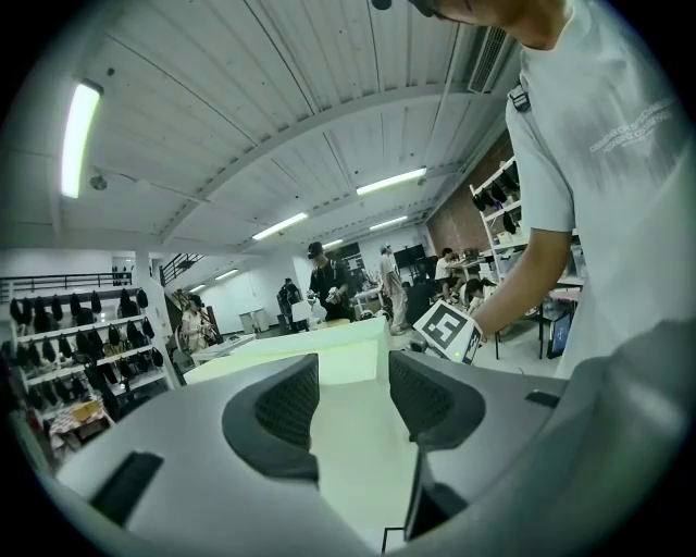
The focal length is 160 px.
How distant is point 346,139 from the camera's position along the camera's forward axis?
1.797m

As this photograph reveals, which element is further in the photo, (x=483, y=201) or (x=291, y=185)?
(x=291, y=185)

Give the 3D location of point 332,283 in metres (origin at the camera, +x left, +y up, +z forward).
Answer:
(0.219, -0.109, 1.951)

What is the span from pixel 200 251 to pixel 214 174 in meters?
2.154

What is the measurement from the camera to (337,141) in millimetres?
1804

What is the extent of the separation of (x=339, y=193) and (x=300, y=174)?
109.8 cm

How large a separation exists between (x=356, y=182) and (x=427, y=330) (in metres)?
3.275

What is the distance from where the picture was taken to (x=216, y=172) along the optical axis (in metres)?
1.524

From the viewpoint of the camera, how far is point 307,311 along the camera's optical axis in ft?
5.329

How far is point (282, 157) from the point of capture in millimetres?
1765

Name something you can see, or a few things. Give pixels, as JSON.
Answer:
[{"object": "cream slab", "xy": [326, 353]}]

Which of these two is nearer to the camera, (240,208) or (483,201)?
(483,201)

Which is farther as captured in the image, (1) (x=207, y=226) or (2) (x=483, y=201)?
(1) (x=207, y=226)

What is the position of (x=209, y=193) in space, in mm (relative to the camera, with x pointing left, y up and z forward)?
(1831, 1056, 1610)

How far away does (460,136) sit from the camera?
1.946 m

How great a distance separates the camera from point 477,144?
84.00 inches

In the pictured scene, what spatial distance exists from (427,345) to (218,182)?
8.426 ft

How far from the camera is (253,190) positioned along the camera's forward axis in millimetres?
2197
